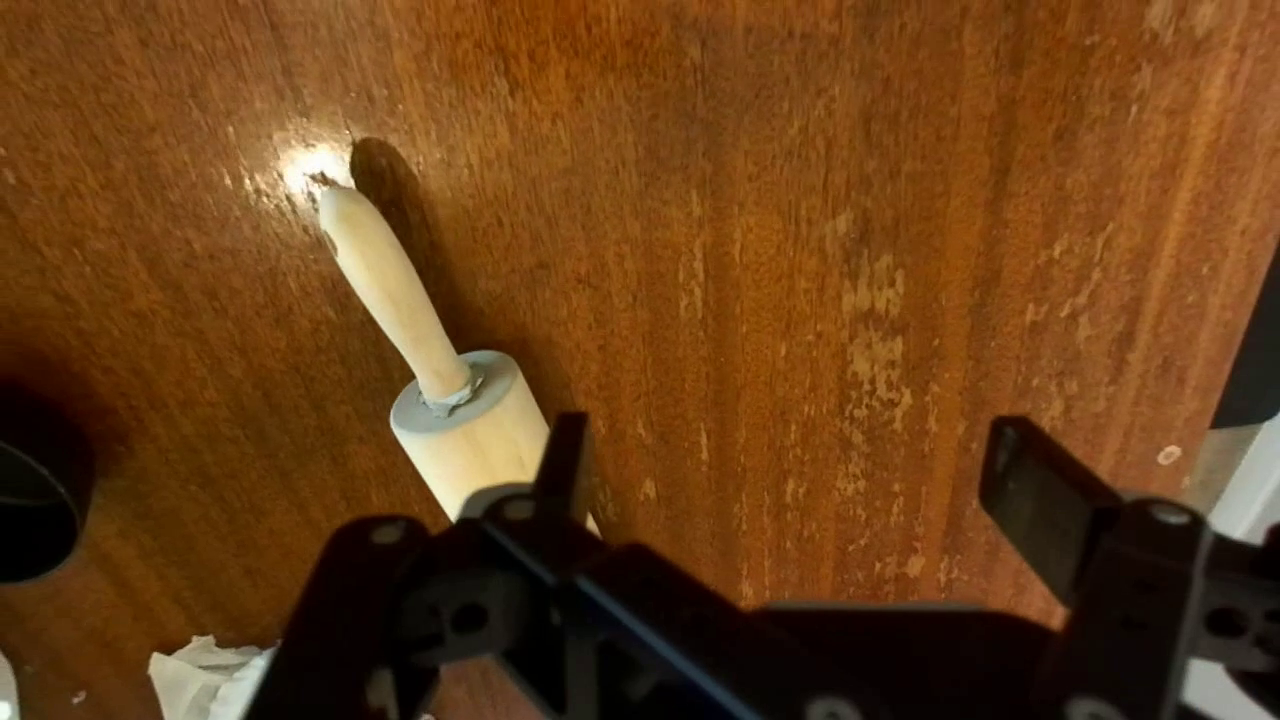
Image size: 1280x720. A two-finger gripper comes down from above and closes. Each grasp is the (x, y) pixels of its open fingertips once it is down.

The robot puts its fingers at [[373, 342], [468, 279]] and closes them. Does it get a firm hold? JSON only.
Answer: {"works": true}

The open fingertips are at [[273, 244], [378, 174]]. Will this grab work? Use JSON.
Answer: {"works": false, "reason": "off_balance"}

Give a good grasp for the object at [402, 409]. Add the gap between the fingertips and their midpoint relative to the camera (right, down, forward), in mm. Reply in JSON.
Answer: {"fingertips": [[383, 345], [471, 307]], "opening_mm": 41, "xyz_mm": [-93, -16, 312]}

